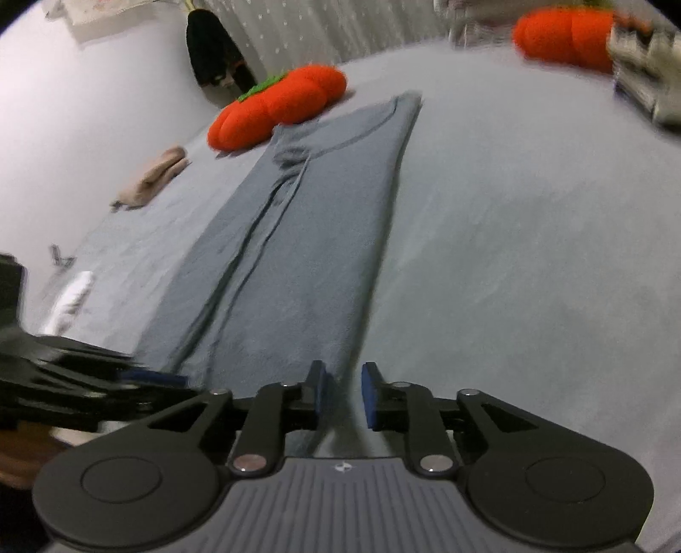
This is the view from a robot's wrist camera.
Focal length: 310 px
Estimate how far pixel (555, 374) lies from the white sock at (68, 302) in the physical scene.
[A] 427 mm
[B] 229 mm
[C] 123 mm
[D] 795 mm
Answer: D
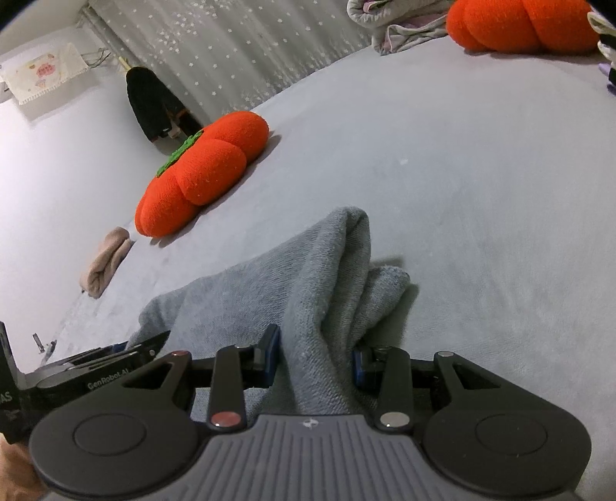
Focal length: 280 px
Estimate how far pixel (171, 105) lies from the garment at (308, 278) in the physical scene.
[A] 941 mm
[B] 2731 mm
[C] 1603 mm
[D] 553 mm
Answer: B
